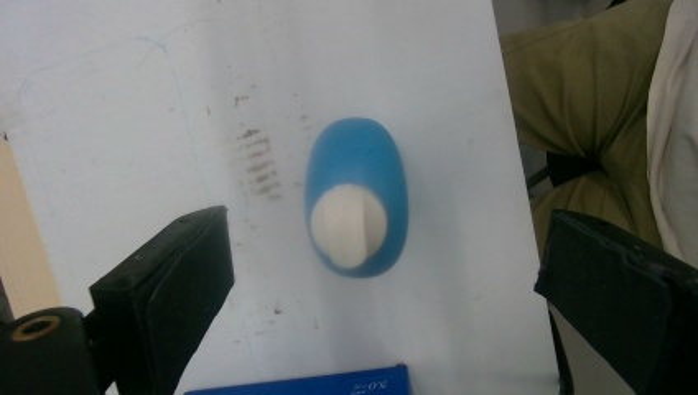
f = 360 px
Am I right that the white cap at (346, 224) is wider than 7 centimetres?
Nope

I'd like the distance from the camera to the white cap at (346, 224). Measure in centimeters. Number only.
14.3

